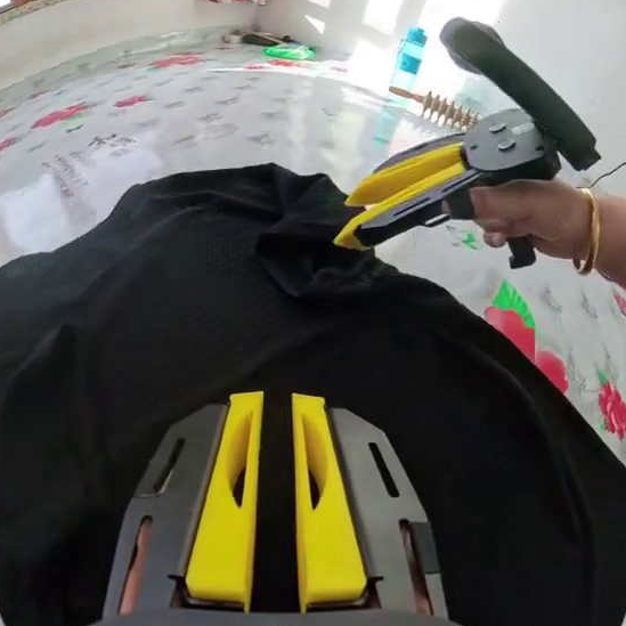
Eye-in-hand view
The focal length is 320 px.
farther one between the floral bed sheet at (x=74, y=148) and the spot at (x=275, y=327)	floral bed sheet at (x=74, y=148)
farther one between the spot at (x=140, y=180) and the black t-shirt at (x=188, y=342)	spot at (x=140, y=180)
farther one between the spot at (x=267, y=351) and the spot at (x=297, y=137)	spot at (x=297, y=137)
